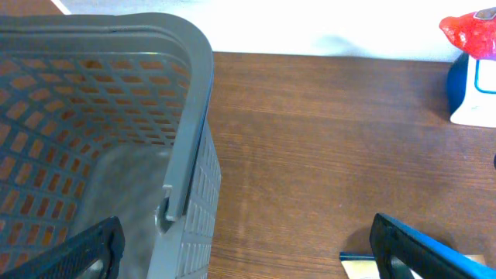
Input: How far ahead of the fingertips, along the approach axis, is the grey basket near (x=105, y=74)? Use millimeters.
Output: 249
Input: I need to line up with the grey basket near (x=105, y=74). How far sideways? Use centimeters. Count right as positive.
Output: -18.1
